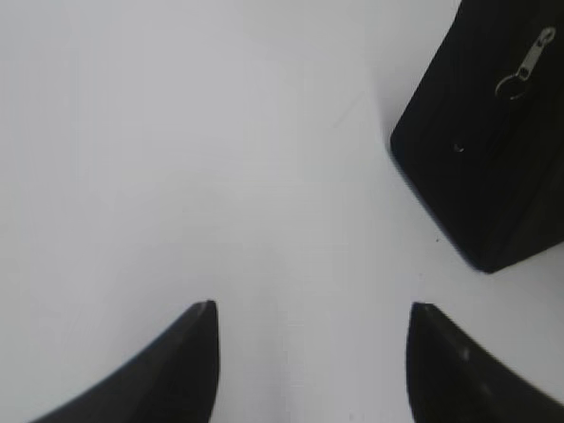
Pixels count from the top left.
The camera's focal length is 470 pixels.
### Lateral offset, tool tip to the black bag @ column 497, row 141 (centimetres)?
Right 13.2 centimetres.

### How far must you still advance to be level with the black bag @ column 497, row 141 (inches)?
9.0 inches.

